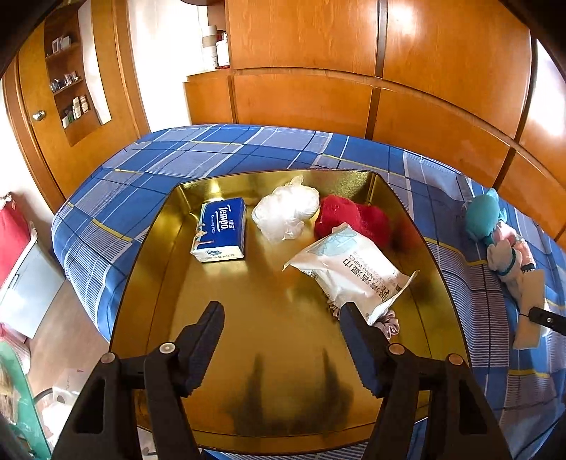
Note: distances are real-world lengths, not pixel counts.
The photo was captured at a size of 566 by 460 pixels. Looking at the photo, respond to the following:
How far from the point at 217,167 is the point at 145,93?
5.147 ft

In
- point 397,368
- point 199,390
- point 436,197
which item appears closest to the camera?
point 397,368

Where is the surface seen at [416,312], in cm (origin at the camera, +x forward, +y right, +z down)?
(17.8, 13.3, 6.5)

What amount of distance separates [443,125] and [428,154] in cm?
8.7

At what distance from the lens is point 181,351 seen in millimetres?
71

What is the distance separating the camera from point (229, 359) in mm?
166

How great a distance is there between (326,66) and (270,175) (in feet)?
1.15

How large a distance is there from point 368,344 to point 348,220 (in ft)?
0.54

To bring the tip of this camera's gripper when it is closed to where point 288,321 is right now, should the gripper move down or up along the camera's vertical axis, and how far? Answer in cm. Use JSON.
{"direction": "down", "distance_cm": 3.2}

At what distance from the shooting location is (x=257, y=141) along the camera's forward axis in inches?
17.38

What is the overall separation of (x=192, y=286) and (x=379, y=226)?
0.22 metres

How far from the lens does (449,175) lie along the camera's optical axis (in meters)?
0.35

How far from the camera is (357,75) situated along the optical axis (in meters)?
0.35

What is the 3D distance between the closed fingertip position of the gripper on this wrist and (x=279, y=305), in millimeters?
71

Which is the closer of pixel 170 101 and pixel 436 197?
pixel 436 197

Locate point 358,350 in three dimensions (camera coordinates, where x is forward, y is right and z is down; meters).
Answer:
(0.083, 0.033, 0.045)

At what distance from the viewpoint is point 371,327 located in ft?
0.29

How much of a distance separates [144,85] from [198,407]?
189.3 cm

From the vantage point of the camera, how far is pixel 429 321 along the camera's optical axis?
0.517ft

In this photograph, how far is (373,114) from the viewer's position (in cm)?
40.4

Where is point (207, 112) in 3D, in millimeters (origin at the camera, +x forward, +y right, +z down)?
(587, -246, -443)

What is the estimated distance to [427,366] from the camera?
6.3 centimetres

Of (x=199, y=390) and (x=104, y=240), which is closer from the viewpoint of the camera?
(x=199, y=390)

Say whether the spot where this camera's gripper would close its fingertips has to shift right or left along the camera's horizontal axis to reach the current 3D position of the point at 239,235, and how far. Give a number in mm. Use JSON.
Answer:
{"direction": "left", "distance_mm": 43}

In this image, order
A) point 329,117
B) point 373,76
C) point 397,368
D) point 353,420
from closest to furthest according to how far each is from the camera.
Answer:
point 397,368 → point 353,420 → point 373,76 → point 329,117

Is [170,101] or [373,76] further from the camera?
[170,101]

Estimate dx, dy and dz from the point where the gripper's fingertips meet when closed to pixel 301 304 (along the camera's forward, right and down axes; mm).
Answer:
(68, 18, 18)
